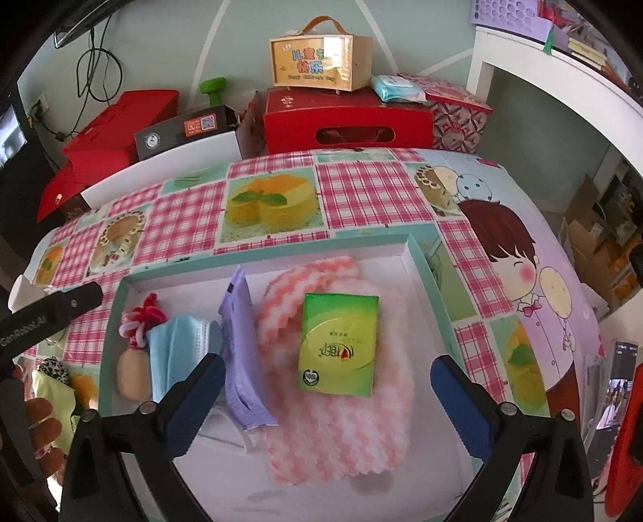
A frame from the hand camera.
In the image, which direction should the blue face mask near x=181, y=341 be nudged to increase its distance from the green packet near x=340, y=323, left or right? Left
Suppose a detector swapped the horizontal pixel positions of the blue face mask and the green packet near x=340, y=323, with x growing rightward. Would the x-value it gives the green packet near x=340, y=323 be too small or too large? Too small
